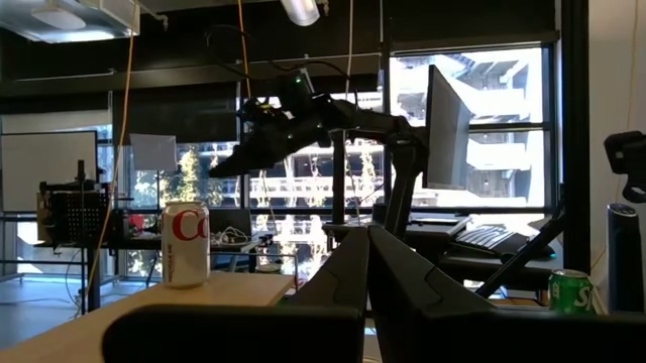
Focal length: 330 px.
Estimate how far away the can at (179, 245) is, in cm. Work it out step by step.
True span ≈ 6.6 cm
Endpoints: (162, 245), (209, 245)
Apparent span = 209 - 162 = 47 px
Distance = focal length * true span / apparent span = 330 * 6.6 / 47 = 46.3 cm
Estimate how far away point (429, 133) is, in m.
1.013
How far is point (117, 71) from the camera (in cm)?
348.0
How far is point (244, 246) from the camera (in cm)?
240.4
